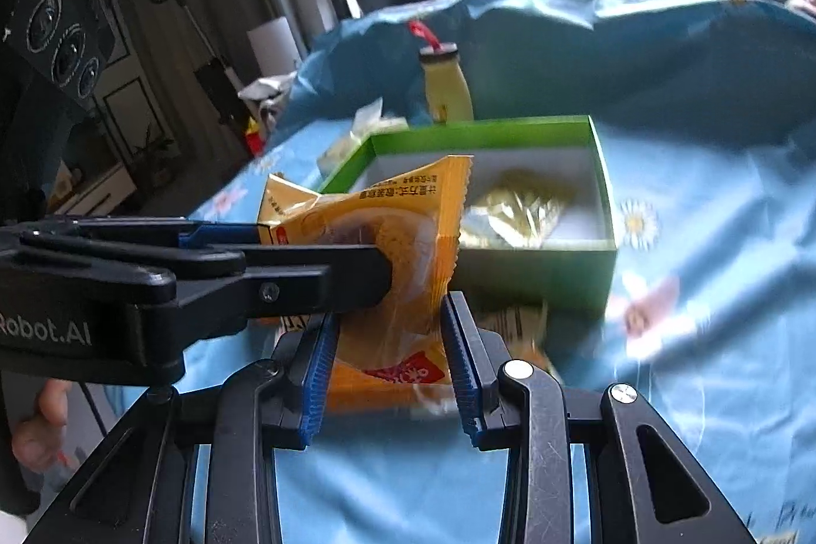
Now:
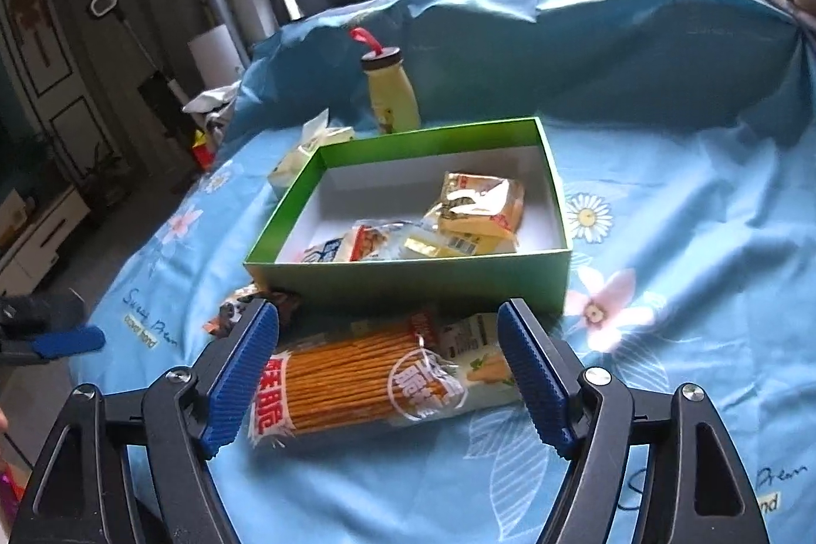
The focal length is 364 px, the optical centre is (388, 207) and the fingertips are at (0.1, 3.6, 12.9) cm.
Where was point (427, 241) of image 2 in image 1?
[470, 231]
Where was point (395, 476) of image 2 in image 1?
[407, 469]
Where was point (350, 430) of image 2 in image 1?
[370, 417]
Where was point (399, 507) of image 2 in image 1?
[405, 502]
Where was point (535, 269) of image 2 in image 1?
[576, 267]
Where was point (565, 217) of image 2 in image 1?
[614, 220]
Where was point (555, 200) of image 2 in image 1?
[604, 202]
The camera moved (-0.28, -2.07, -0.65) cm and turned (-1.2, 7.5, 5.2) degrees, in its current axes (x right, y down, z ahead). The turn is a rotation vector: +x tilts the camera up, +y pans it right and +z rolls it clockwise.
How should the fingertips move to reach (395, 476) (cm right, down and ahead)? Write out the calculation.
Same point in image 1: (407, 469)
Lens distortion: too large to triangulate
Depth ≈ 19.0 cm
Right of the camera ≈ 0.4 cm
Down from the camera ≈ 17.6 cm
Offset = (right, down, depth) - fingertips = (0.4, 17.6, 19.0) - (0.1, 3.6, 12.9) = (0.3, 14.0, 6.1) cm
Between the fingers? no
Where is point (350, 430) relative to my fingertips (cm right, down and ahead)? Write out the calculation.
Same point in image 1: (370, 417)
Lens distortion: too large to triangulate
Depth ≈ 21.5 cm
Right of the camera ≈ -2.6 cm
Down from the camera ≈ 15.3 cm
Offset = (right, down, depth) - fingertips = (-2.6, 15.3, 21.5) - (0.1, 3.6, 12.9) = (-2.7, 11.7, 8.6) cm
Between the fingers? no
